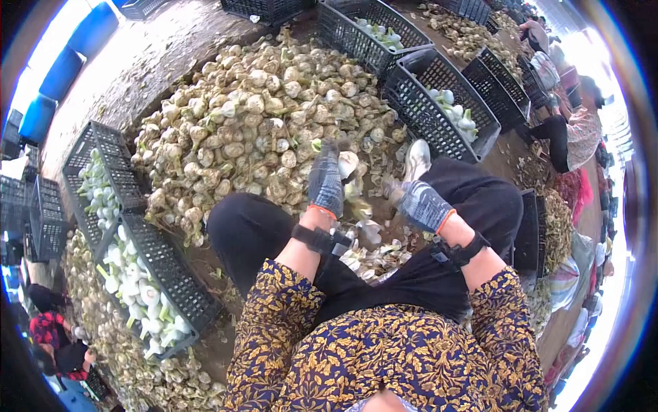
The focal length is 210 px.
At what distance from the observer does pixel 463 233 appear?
9.75 inches

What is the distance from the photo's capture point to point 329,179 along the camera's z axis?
1.044ft

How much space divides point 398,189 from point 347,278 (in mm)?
229

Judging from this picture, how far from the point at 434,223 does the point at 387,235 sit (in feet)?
1.556

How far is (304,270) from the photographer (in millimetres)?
307

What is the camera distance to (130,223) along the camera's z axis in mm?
459

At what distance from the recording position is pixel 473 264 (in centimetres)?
24.3

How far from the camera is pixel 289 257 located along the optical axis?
308 millimetres

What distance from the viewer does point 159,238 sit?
586 mm

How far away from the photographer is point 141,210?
55.4 cm

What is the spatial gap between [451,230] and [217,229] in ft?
1.200

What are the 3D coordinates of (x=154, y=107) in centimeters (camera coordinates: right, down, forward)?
(-70.6, -42.1, 62.9)

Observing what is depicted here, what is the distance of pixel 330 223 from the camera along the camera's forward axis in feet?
1.101

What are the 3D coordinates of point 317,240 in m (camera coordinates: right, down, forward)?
(-0.001, 0.053, 0.318)

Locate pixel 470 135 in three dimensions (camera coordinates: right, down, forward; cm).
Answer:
(63.6, -29.0, 67.5)

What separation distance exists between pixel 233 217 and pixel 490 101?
133.4cm
